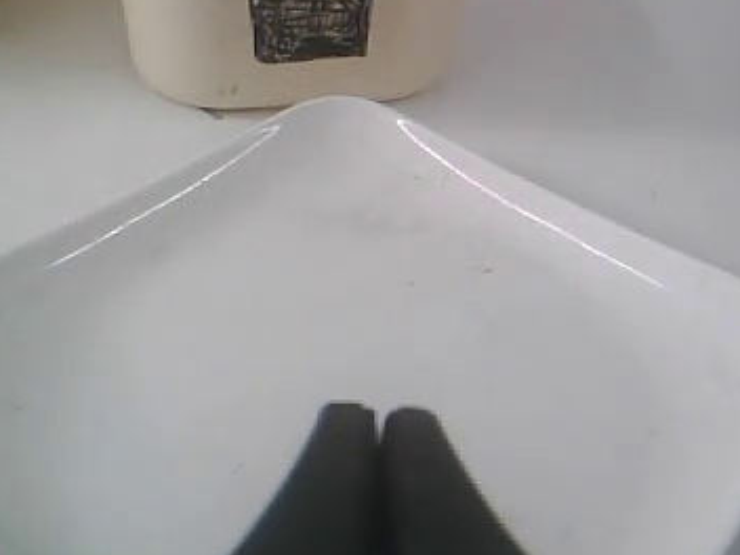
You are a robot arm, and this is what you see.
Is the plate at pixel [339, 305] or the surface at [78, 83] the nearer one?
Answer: plate at pixel [339, 305]
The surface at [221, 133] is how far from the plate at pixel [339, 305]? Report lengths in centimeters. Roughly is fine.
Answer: 14
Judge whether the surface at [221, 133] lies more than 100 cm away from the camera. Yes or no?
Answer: no
